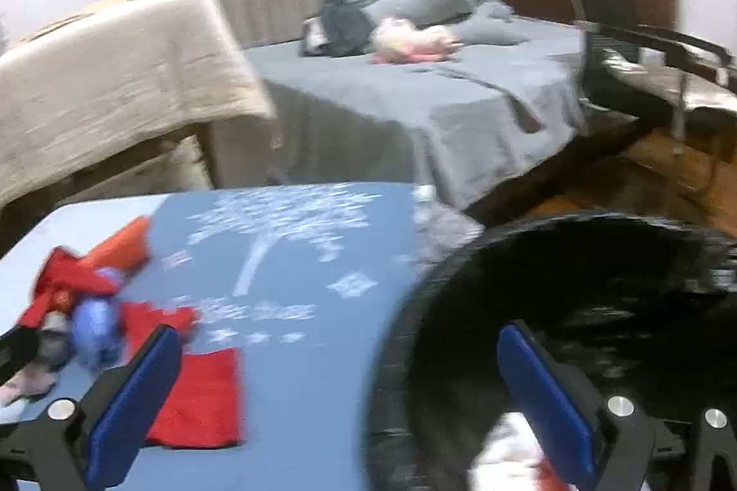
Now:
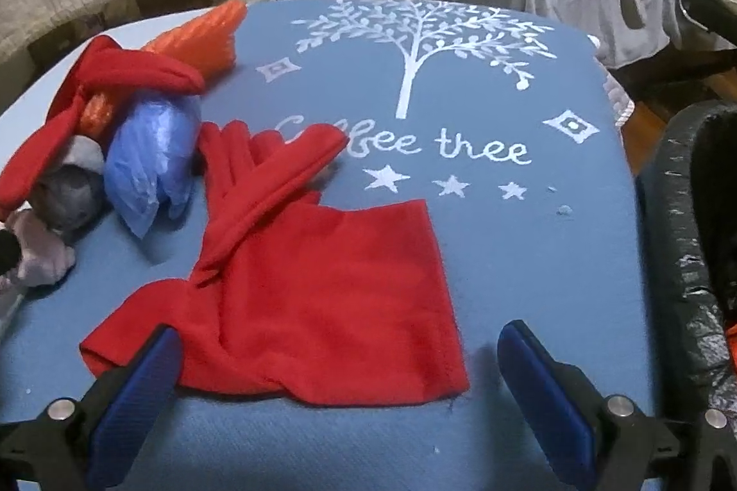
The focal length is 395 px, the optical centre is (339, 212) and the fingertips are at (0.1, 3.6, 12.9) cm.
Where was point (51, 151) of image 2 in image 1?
[38, 320]
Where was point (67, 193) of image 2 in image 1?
[48, 345]
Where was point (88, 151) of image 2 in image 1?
[59, 320]
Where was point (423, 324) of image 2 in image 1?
[225, 411]
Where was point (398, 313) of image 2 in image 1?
[215, 406]
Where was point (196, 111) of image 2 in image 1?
[119, 298]
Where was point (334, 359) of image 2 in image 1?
[184, 427]
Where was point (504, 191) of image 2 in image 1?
[289, 338]
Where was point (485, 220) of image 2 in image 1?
[275, 356]
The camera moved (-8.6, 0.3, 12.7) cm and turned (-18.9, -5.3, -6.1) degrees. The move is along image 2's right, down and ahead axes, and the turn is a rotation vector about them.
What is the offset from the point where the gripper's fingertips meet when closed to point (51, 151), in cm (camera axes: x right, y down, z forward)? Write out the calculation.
Same point in image 1: (38, 320)
Lens distortion: too large to triangulate
Estimated depth ≈ 13.7 cm
Right of the camera ≈ -12.6 cm
Down from the camera ≈ -2.7 cm
Offset = (right, down, depth) - fingertips = (-12.6, -2.7, 13.7) - (0.1, 3.6, 12.9) = (-12.7, -6.3, 0.8) cm
Is that point where the fingertips would close? no
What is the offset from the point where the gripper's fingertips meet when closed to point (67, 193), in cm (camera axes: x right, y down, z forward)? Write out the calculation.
Same point in image 1: (48, 345)
Lens distortion: too large to triangulate
Estimated depth ≈ 15.6 cm
Right of the camera ≈ -13.0 cm
Down from the camera ≈ -0.9 cm
Offset = (right, down, depth) - fingertips = (-13.0, -0.9, 15.6) - (0.1, 3.6, 12.9) = (-13.1, -4.5, 2.7) cm
Is that point where the fingertips would close? no
